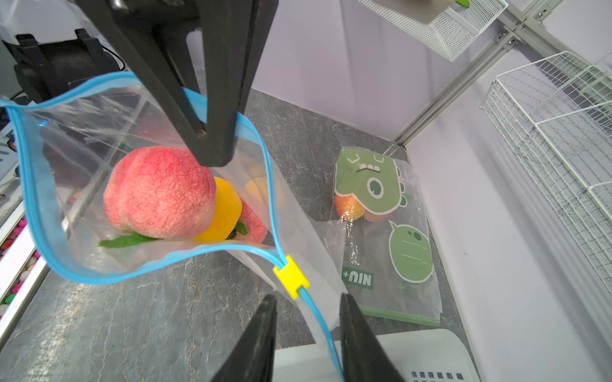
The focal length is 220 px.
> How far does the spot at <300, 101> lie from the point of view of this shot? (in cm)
About 65.0 cm.
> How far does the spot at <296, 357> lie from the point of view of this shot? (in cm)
About 23.3 cm.
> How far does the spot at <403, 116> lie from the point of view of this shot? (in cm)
About 71.7 cm.
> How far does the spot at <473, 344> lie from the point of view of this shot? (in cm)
About 47.8 cm.
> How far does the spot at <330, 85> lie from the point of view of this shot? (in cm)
About 62.0 cm.
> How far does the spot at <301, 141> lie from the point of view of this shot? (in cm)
About 55.4 cm.
